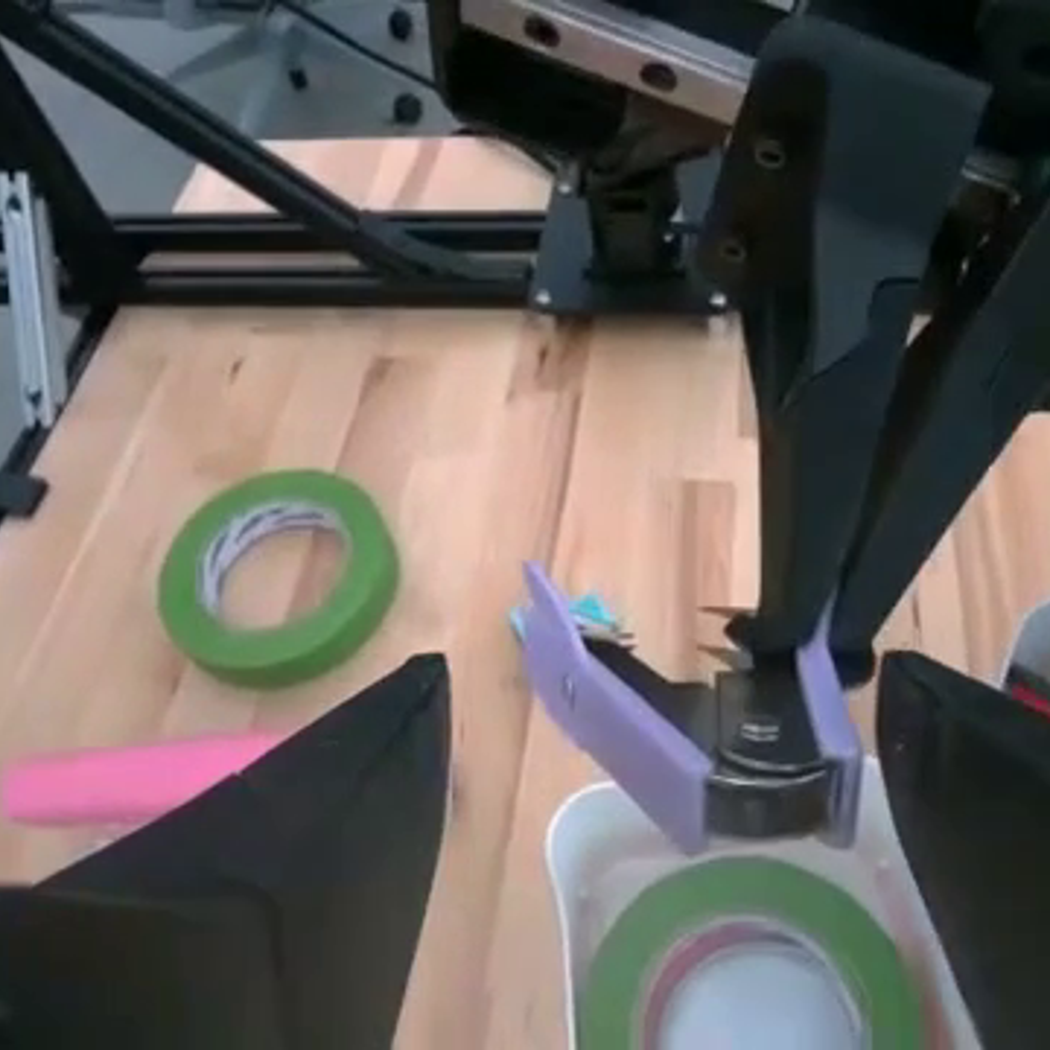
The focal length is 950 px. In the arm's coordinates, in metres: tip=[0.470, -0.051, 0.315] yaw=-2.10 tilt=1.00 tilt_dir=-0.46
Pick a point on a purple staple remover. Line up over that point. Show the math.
Purple staple remover: at (730, 753)
Going straight down, the gripper lands at: (677, 689)
Gap right in the picture: about 0.005 m
Gap up in the picture: about -0.010 m
Picture right, in the arm's axes = (cos(yaw), sin(yaw)) = (cos(-2.10), sin(-2.10)) = (-0.505, -0.863)
Picture up, in the arm's axes = (-sin(yaw), cos(yaw)) = (0.863, -0.505)
Move = gap right * picture right + gap up * picture up = 0.005 * (-0.505, -0.863) + (-0.010) * (0.863, -0.505) = (-0.011, 0.001) m
Goal = tip + move = (0.470, -0.051) + (-0.011, 0.001) = (0.459, -0.050) m
Length of the move = sqrt((-0.011)^2 + 0.001^2) = 0.011 m
Lined up already (within 0.02 m)? 0.011 < 0.02, so yes
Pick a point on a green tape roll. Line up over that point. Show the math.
Green tape roll: at (263, 657)
Going straight down, the gripper lands at: (677, 689)
Gap right in the picture: about -0.197 m
Gap up in the picture: about 0.170 m
Picture right, in the arm's axes = (cos(yaw), sin(yaw)) = (cos(-2.10), sin(-2.10)) = (-0.505, -0.863)
Picture up, in the arm's axes = (-sin(yaw), cos(yaw)) = (0.863, -0.505)
Move = gap right * picture right + gap up * picture up = -0.197 * (-0.505, -0.863) + 0.170 * (0.863, -0.505) = (0.246, 0.084) m
Goal = tip + move = (0.470, -0.051) + (0.246, 0.084) = (0.716, 0.033) m
Length of the move = sqrt(0.246^2 + 0.084^2) = 0.260 m
Lined up already (within 0.02 m)? 0.260 >= 0.02, so no
